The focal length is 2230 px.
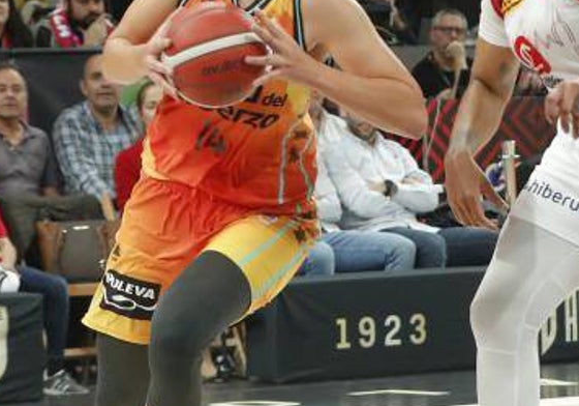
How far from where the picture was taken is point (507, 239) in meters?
5.20

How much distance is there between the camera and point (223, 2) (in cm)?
512

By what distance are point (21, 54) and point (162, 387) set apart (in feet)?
21.2

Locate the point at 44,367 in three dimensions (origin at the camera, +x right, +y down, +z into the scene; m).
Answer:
(-1.10, 0.74, 10.11)

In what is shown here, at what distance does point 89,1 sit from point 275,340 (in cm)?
274

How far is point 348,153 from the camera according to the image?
36.5 feet

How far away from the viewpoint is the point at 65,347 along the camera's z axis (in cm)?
1056

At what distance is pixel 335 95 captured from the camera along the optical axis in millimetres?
4961

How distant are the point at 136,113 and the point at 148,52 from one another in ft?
20.8

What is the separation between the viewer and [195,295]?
501cm

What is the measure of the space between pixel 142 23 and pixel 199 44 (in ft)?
1.42

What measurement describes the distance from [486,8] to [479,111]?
25cm

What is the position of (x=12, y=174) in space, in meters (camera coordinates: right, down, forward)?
(-1.35, -0.14, 10.95)

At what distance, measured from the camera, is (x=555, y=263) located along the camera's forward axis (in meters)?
5.11

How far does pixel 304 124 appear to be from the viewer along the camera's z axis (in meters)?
5.29

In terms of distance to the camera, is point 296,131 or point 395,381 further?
point 395,381

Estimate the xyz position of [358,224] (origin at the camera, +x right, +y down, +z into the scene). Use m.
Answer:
(0.35, 0.11, 11.19)

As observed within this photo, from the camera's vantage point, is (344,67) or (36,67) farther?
(36,67)

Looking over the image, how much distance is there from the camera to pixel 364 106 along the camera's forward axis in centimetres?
504

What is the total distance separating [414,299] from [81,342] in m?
1.63

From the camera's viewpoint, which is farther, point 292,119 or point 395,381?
point 395,381
